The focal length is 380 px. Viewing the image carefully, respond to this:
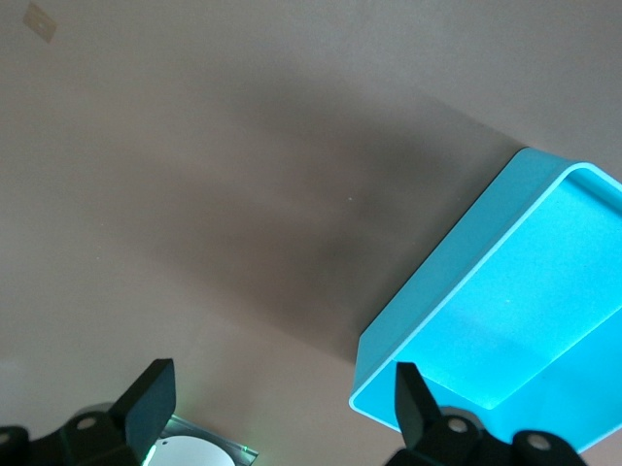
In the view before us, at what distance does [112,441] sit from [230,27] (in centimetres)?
35.6

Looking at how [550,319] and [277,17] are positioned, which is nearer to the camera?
[277,17]

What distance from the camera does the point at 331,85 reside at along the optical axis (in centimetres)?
36.4

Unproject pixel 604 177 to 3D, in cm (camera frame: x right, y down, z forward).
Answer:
(21.6, -4.3, 27.6)

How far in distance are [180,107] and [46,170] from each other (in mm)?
192

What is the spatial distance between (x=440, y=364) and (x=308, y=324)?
181 mm

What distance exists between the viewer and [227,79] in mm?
371

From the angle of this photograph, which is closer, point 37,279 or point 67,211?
point 67,211

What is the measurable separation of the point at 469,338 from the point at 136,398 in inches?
17.24

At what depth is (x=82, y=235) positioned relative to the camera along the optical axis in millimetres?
472

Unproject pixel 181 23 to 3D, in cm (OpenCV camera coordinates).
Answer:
(-12.6, -20.1, 35.5)

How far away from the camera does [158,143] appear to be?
40.8cm

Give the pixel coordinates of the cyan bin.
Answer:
(458, 290)

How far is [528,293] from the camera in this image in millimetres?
434

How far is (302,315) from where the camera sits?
19.20 inches

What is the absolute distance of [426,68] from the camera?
34.8cm

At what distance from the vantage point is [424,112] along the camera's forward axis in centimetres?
36.5

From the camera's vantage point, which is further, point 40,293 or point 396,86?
point 40,293
